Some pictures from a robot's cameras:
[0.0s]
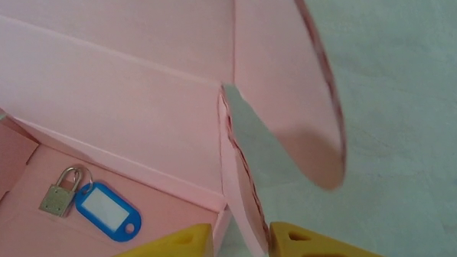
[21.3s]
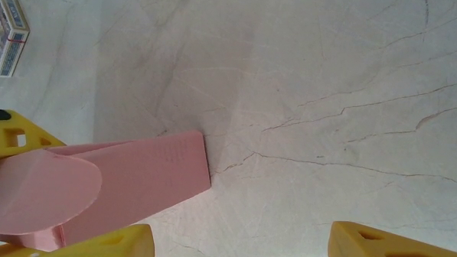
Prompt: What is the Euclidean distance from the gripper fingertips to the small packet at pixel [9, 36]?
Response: 413 mm

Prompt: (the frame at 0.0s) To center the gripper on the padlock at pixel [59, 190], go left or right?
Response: left

